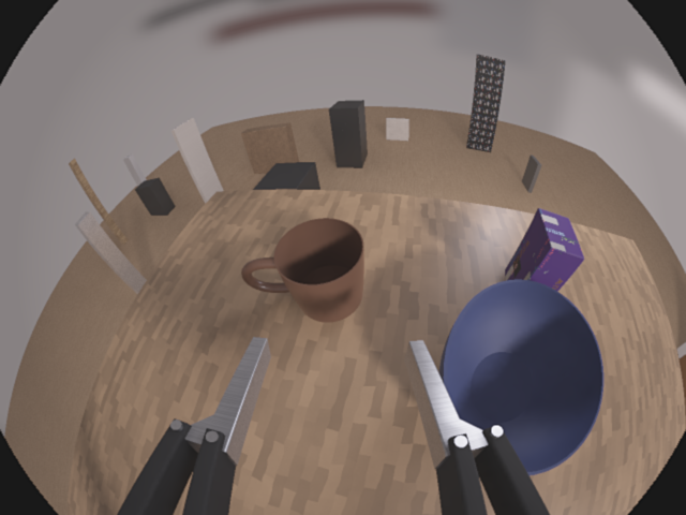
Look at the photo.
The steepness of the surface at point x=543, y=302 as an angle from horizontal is 79°.
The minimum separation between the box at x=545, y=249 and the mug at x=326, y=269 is 14.7 cm.
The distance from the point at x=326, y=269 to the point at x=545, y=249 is 21.0 cm.
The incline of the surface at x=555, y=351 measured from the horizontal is 47°.
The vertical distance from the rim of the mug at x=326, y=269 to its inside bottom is 6.2 cm.
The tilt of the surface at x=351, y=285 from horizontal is 88°.
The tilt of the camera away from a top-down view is 41°.
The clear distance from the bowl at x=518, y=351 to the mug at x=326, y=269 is 8.0 cm.
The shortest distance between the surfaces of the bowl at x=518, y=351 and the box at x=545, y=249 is 0.8 cm.
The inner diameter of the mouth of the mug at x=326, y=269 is 7.1 cm.
